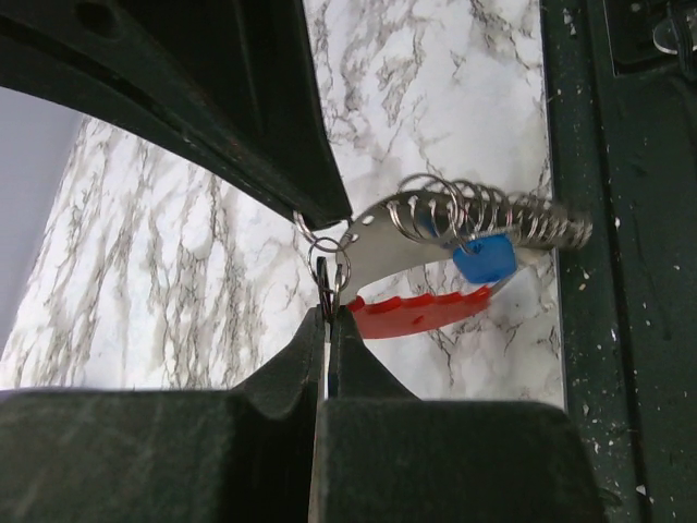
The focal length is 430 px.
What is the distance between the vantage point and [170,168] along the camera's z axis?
0.502 metres

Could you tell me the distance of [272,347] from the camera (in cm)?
33.3

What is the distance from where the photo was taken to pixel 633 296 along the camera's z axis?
8.67 inches

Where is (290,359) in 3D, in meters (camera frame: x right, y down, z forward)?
(-0.014, 0.021, 0.099)

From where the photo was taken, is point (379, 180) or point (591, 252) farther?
point (379, 180)

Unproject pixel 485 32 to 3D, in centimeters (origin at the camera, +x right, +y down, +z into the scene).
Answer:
(10.2, -17.8, 32.1)

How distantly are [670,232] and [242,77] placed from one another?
22.3cm

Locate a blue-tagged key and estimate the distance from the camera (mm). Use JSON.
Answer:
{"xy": [482, 259], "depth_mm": 174}

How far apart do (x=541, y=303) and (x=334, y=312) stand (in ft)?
0.496

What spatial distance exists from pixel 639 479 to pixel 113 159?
663mm

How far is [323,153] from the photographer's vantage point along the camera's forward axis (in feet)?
0.451

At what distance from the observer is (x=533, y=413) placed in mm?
33

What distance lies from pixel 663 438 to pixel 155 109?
9.73 inches

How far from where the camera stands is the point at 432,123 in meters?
0.320

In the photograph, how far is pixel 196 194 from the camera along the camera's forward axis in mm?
456

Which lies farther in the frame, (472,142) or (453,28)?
(453,28)

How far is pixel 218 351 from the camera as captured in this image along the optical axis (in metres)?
0.364

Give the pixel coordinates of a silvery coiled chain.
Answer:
(496, 214)
